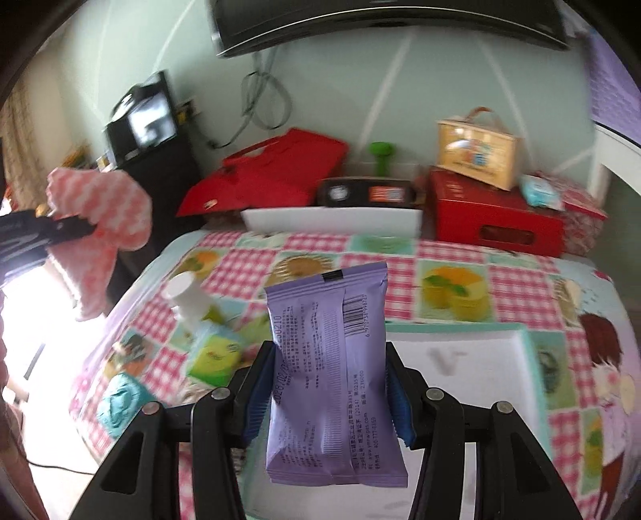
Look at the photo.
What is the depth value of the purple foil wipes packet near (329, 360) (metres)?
0.096 metres
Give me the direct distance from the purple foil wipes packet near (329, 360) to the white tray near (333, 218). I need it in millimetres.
426 millimetres
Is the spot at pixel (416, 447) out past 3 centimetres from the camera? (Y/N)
Y
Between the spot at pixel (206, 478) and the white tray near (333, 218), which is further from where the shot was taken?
the white tray near (333, 218)
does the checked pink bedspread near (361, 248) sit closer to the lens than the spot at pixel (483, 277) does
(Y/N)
N
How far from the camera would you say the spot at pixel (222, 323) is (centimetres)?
33.1 centimetres
